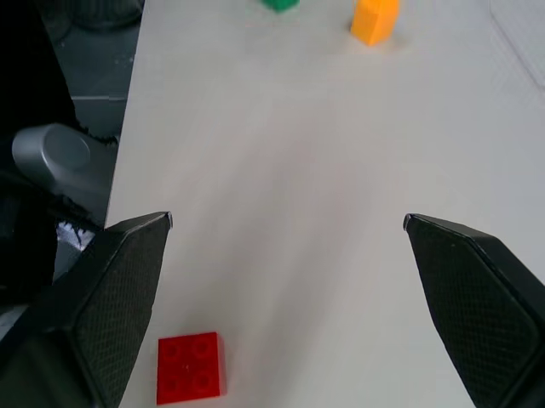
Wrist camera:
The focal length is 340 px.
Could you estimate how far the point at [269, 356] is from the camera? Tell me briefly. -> The point at [269, 356] lies at roughly 19.7cm from the camera.
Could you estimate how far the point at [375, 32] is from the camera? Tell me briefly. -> The point at [375, 32] lies at roughly 33.1cm from the camera.
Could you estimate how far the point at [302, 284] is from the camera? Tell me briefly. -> The point at [302, 284] lies at roughly 21.8cm from the camera.
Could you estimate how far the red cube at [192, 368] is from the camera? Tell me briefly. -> The red cube at [192, 368] lies at roughly 16.5cm from the camera.
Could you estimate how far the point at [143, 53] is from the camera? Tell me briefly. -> The point at [143, 53] lies at roughly 34.2cm from the camera.
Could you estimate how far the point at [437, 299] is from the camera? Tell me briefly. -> The point at [437, 299] lies at roughly 8.3cm from the camera.
